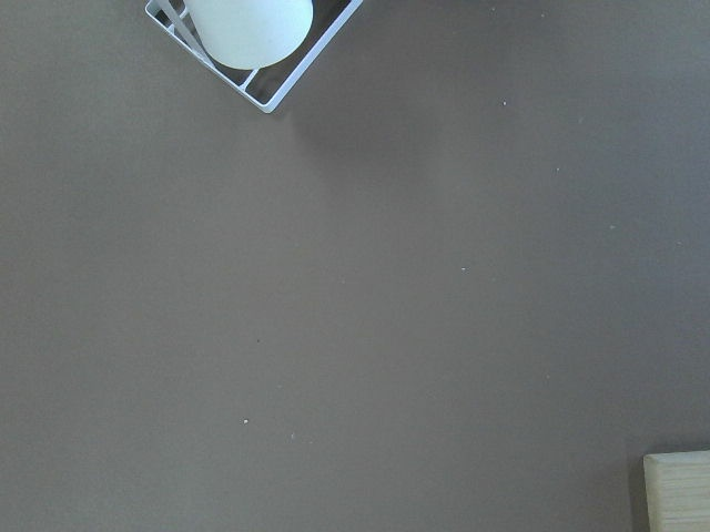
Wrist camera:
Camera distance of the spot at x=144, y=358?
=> The photo places the spot at x=144, y=358 at a depth of 41.5 centimetres.
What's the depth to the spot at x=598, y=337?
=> Looking through the camera, the spot at x=598, y=337 is about 39.4 centimetres away.
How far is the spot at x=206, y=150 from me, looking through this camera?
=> The range from the camera to the spot at x=206, y=150 is 42.4 centimetres.
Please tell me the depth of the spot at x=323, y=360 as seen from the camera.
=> The camera is separated from the spot at x=323, y=360 by 40.6 centimetres.
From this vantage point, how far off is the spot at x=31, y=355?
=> The range from the camera to the spot at x=31, y=355 is 42.1 centimetres.
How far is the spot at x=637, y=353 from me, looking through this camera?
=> Measured from the camera, the spot at x=637, y=353 is 39.2 centimetres away.
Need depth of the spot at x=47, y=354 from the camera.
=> In camera coordinates, the spot at x=47, y=354 has a depth of 42.0 centimetres.
